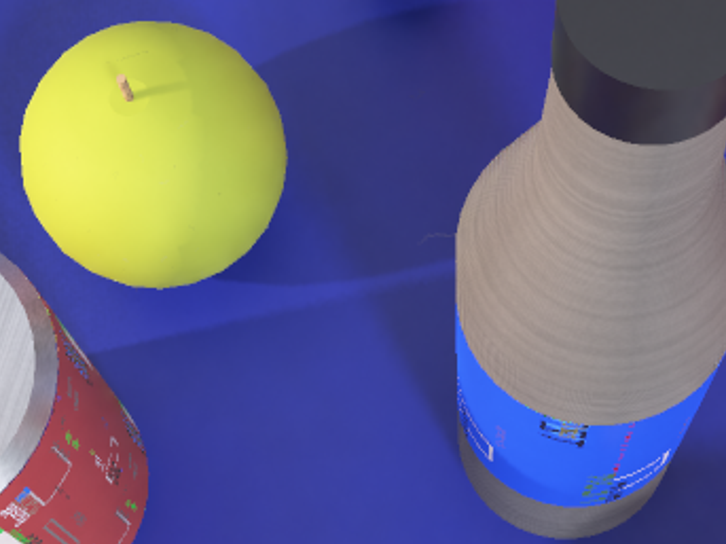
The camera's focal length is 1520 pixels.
Depth to point (193, 339), please.
about 451 millimeters
Say the depth of point (587, 155).
about 240 millimeters
Tell me if point (28, 331) is nearer to the camera than 210 millimeters. (yes/no)
no
How far apart are point (576, 458) and the bottle at pixel (612, 227) in real space, point to point?
about 97 millimeters
